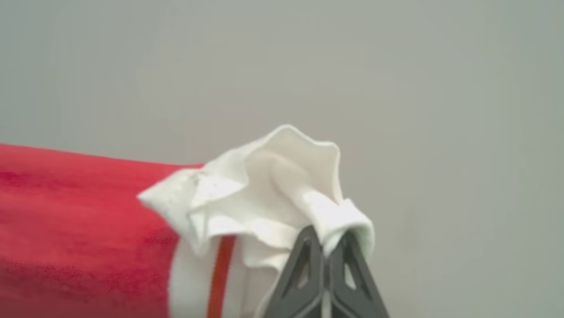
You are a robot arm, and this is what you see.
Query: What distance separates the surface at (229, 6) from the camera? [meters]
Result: 0.328 m
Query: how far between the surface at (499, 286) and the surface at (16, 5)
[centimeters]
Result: 46.9 cm
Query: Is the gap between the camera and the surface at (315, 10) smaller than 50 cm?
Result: yes
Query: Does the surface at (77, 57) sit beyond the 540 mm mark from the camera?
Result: no
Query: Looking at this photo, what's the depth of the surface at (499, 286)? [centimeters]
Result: 30.0 cm
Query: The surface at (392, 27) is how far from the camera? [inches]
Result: 12.1 in
